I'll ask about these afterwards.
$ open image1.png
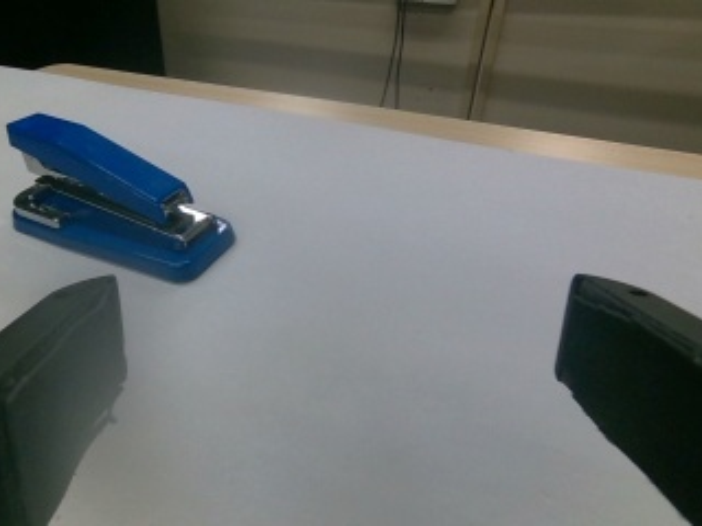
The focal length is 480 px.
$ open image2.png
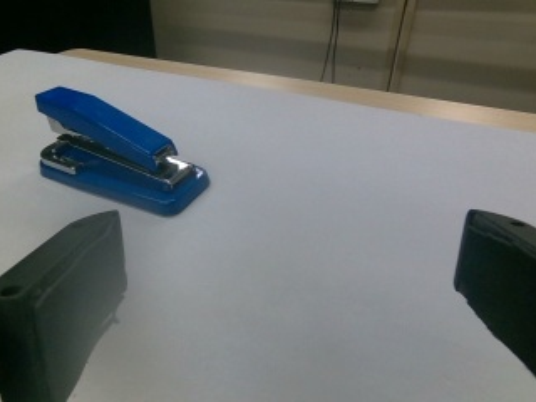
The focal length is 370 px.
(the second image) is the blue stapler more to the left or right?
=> Left.
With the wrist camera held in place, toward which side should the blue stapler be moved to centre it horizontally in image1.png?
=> Right.
